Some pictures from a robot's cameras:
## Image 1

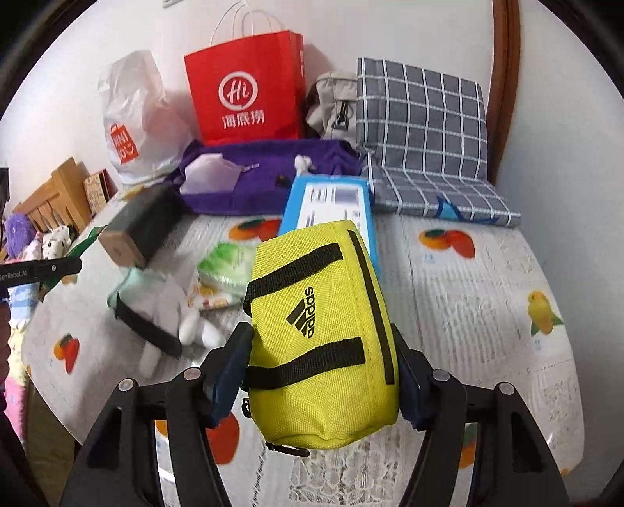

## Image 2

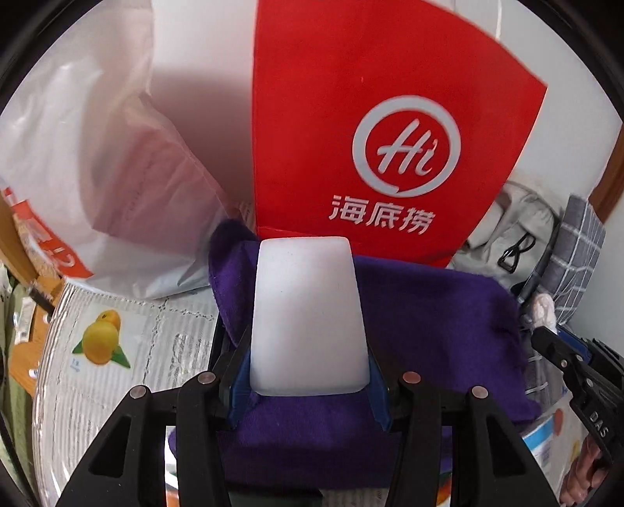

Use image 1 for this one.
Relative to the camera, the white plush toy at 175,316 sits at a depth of 0.209 metres.
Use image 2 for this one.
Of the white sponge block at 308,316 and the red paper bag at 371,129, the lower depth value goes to the white sponge block.
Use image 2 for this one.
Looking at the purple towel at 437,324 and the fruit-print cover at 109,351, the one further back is the purple towel.
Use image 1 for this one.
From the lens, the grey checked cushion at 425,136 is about 0.353 metres away.
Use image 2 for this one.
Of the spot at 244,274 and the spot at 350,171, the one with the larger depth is the spot at 244,274.
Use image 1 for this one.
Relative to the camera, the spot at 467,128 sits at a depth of 0.335 metres.
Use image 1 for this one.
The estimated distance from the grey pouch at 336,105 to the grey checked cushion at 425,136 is 0.184 metres.
